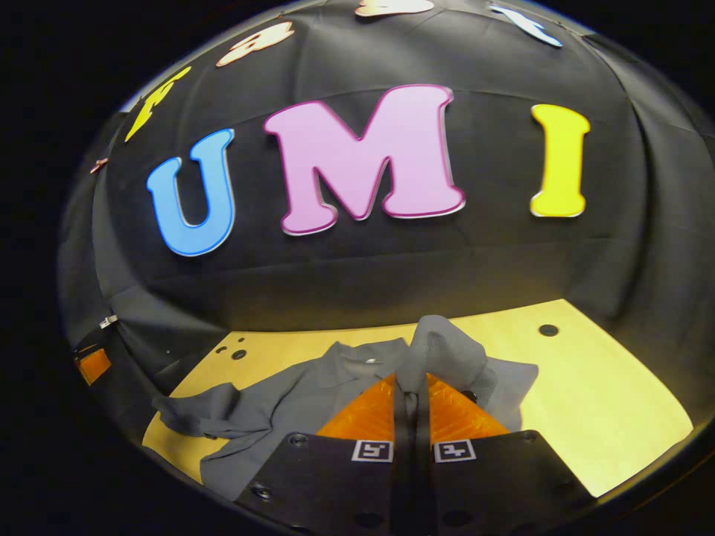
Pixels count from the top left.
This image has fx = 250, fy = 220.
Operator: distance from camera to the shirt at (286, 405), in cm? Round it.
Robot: approx. 39 cm
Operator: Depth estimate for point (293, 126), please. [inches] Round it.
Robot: approx. 15 in
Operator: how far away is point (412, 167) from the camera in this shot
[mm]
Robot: approx. 385 mm
